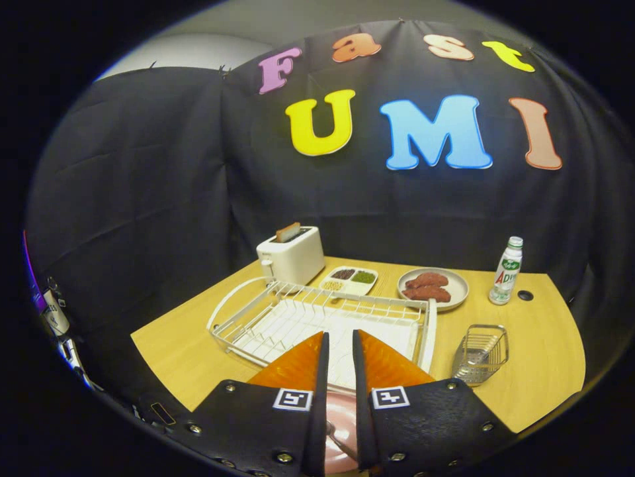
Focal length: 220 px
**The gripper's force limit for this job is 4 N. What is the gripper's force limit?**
The gripper's force limit is 4 N.

**What's the front-to-back distance from the small bottle @ (506, 271) to the white toaster @ (291, 255), relative to the camera in inches? Number only.**
9.2

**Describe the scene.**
A light wooden table stands in front of a black curtain decorated with large colorful letters. On it are a white toaster, a dish rack, a divided tray of small items, a plate of reddish-brown food, a bottle and a wire basket. A gripper with orange fingers reaches in from the bottom, with a pink dish partly visible between them.

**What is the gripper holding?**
Nothing that can be seen.

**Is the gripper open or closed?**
Open

